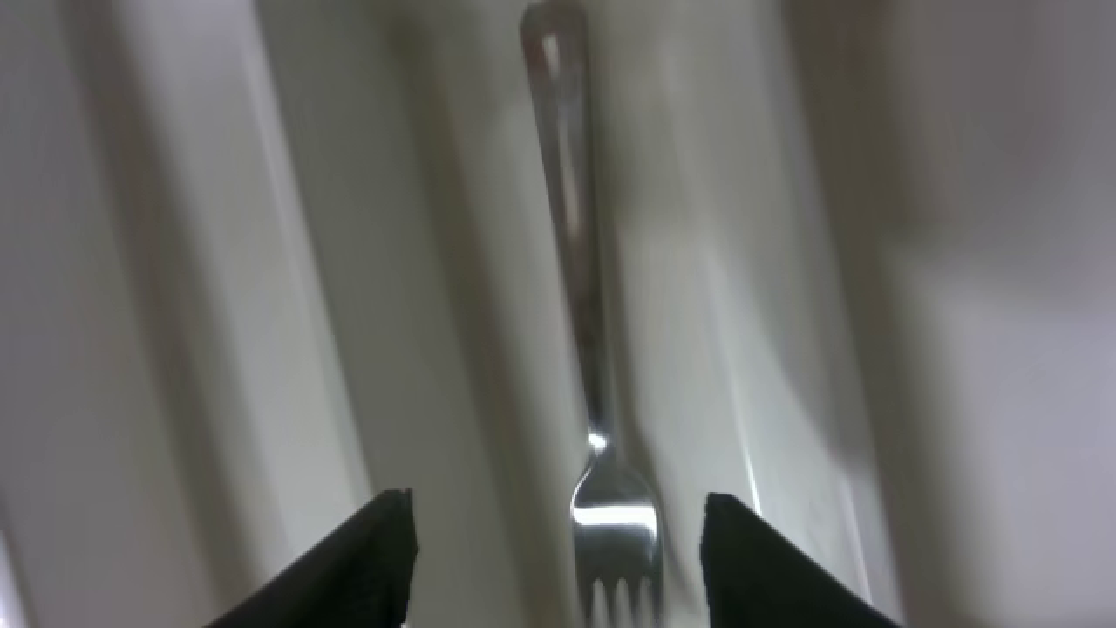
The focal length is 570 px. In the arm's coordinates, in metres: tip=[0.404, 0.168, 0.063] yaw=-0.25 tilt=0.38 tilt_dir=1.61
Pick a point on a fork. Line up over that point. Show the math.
Fork: pixel (614, 511)
Going straight down, the gripper lands at: (579, 421)
Error right in the picture ≈ 0.010 m
Error up in the picture ≈ -0.024 m
Picture right, in the arm's axes = (cos(yaw), sin(yaw)) = (cos(-0.25), sin(-0.25)) = (0.969, -0.247)
Picture up, in the arm's axes = (-sin(yaw), cos(yaw)) = (0.247, 0.969)
Move = error right × picture right + error up × picture up = 0.010 × (0.969, -0.247) + (-0.024) × (0.247, 0.969) = (0.004, -0.026) m
Goal = tip + move = (0.404, 0.168) + (0.004, -0.026) = (0.408, 0.142) m
Distance to move = √(0.004² + (-0.026)²) = 0.026 m
Already lined up (within 0.02 m)? 0.026 ≥ 0.02, so no
